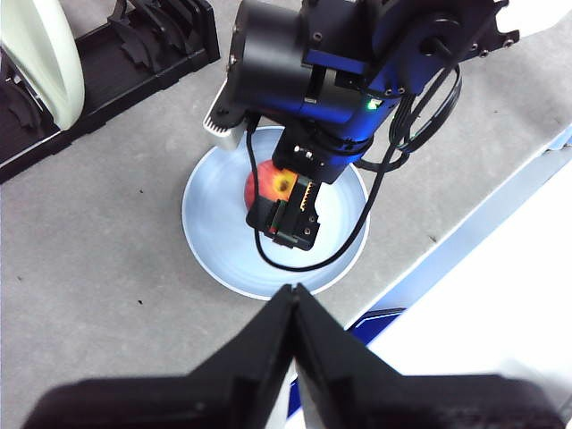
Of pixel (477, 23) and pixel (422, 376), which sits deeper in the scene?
pixel (477, 23)
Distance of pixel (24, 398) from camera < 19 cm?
no
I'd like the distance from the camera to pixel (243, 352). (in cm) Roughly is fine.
9 cm
